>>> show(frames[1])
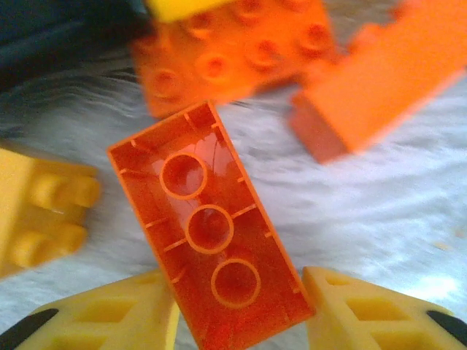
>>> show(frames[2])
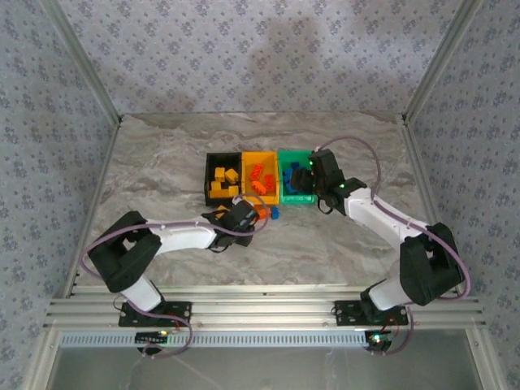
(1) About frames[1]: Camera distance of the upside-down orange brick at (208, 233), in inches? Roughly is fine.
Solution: 3 inches
